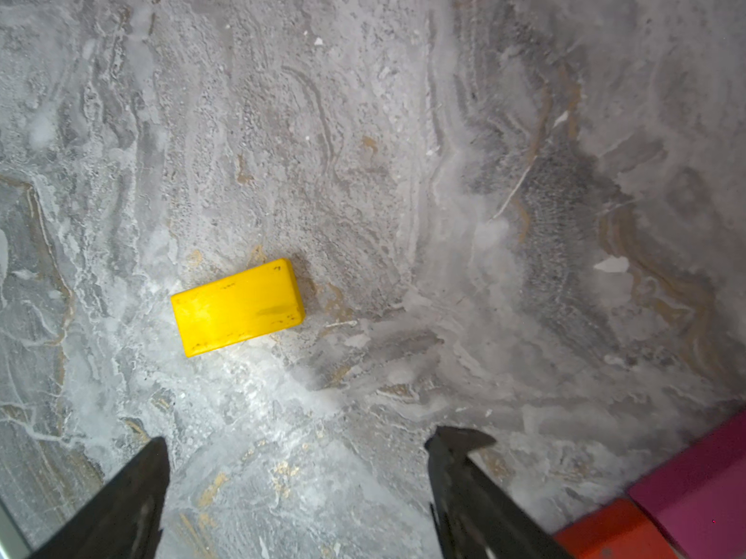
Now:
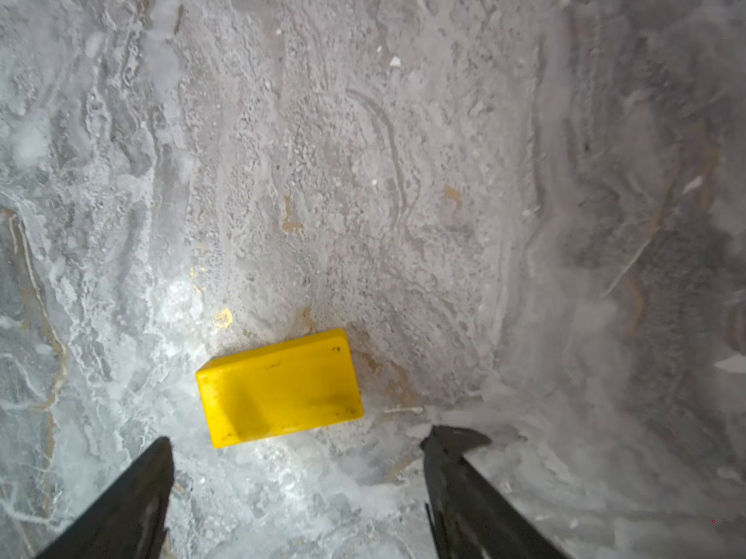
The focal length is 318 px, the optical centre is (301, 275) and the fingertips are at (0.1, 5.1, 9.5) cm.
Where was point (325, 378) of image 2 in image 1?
[269, 292]
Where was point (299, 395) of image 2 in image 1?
[250, 307]
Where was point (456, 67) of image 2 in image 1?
[366, 41]
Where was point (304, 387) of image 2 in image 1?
[253, 300]
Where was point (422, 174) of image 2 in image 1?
[344, 128]
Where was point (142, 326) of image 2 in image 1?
[131, 269]
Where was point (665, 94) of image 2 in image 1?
[531, 48]
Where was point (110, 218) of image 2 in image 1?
[104, 184]
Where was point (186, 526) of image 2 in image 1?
[171, 436]
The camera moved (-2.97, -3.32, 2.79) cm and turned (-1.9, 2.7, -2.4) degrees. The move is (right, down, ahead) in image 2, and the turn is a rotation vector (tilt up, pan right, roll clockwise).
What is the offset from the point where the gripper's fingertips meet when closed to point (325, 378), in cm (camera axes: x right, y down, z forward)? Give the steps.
Match in image 1: (269, 292)
Lens distortion: small
With the camera's turn undone = (269, 292) rotated by (1.9, -2.7, 2.4) degrees = (253, 280)
Disparity in y = 280 - 378 = -98 px
Pixels from centre = 280 - 275 = 5 px
Depth = (focal length * move down - pixels from centre * move ahead) / disparity = (318 * (-3.32) - 5 * 2.79) / (-98) = (-1055.76 - 13.95) / (-98) = -1069.71 / (-98) = 10.9 cm
Right of the camera: about 0.8 cm
Down from the camera: about 3.3 cm
Offset = (right, down, depth) - fingertips = (0.8, 3.3, 10.9) - (0.1, 5.1, 9.5) = (0.7, -1.8, 1.4) cm
Would the fingertips close on that exact spot? no
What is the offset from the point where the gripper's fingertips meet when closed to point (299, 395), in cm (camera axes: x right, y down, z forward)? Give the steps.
Match in image 1: (250, 307)
Lens distortion: small
With the camera's turn undone = (250, 307) rotated by (1.9, -2.7, 2.4) degrees = (234, 294)
Disparity in y = 294 - 395 = -101 px
Pixels from centre = 294 - 275 = 19 px
Depth = (focal length * move down - pixels from centre * move ahead) / disparity = (318 * (-3.32) - 19 * 2.79) / (-101) = (-1055.76 - 53.01) / (-101) = -1108.77 / (-101) = 11.0 cm
Right of the camera: about -0.1 cm
Down from the camera: about 3.9 cm
Offset = (right, down, depth) - fingertips = (-0.1, 3.9, 11.0) - (0.1, 5.1, 9.5) = (-0.2, -1.2, 1.5) cm
Would the fingertips close on that exact spot? no
